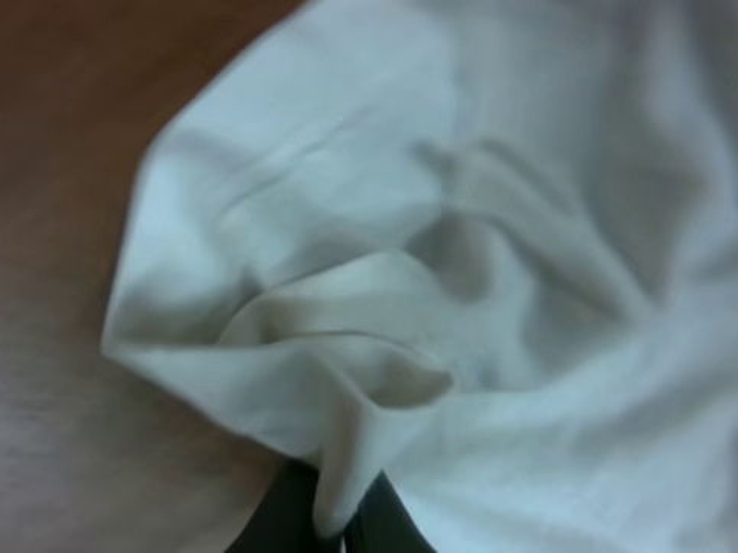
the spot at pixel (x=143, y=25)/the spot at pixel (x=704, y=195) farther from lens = the spot at pixel (x=704, y=195)
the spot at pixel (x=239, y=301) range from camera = 9.2 centimetres
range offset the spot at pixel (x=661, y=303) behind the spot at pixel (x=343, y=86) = 2.2 centimetres
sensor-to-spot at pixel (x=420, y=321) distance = 10.0 centimetres
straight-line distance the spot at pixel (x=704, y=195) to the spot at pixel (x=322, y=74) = 8.6 centimetres
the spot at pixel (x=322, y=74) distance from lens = 8.9 centimetres
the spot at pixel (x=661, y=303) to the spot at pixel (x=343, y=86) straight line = 8.2 centimetres
